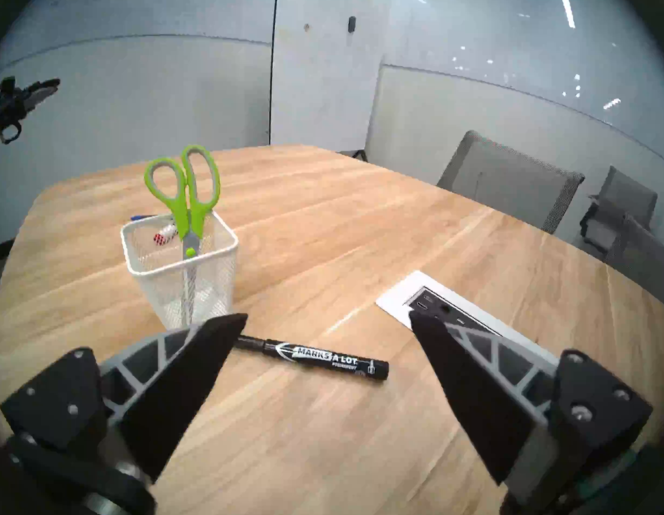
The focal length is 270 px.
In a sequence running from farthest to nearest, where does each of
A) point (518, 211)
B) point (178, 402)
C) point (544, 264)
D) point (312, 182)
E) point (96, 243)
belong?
point (518, 211) > point (312, 182) > point (544, 264) > point (96, 243) > point (178, 402)

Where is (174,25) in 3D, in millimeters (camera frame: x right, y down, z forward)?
(-1012, -1491, 1320)

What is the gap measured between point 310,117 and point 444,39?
54.97 inches

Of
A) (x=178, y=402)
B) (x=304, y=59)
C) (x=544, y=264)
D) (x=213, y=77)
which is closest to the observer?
(x=178, y=402)

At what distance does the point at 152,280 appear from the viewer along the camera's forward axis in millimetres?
197

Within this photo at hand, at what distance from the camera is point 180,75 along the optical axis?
1.540 meters

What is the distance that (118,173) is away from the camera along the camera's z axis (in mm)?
610

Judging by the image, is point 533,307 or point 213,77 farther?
point 213,77

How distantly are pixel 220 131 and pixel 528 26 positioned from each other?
2.565m

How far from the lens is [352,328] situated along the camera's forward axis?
32.0 cm

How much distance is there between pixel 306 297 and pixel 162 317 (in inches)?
6.82

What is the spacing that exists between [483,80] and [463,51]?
1.021ft

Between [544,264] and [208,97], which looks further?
[208,97]

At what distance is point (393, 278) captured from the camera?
409 mm

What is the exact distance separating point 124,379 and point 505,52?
2727mm

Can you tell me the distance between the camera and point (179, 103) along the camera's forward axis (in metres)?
1.639

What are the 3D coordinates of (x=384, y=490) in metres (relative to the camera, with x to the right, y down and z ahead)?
(0.042, 0.187, 0.186)

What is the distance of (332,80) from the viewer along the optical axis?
6.836ft

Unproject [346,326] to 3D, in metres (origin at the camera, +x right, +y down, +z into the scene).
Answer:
(0.018, 0.085, 0.321)

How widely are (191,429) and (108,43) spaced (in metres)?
2.083

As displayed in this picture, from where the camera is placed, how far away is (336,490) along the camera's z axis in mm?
183

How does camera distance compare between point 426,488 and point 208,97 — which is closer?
point 426,488

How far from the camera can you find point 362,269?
41.9 centimetres
